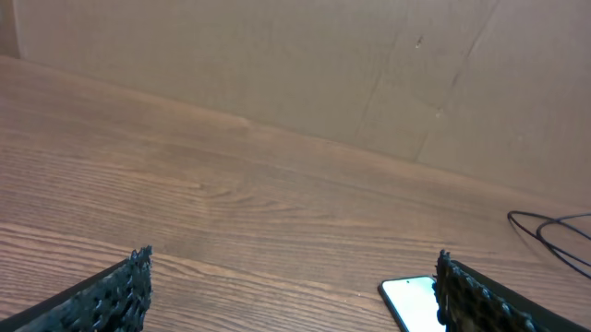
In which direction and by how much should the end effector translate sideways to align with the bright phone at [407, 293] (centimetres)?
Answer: It comes to 11.9 centimetres right.
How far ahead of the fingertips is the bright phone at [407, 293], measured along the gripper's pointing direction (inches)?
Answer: About 6.1 inches along the axis.
